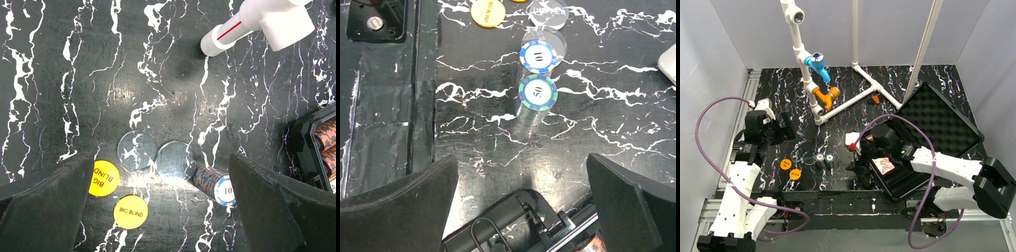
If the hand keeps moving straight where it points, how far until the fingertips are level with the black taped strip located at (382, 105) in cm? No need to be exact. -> ~12 cm
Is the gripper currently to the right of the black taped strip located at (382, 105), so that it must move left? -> yes
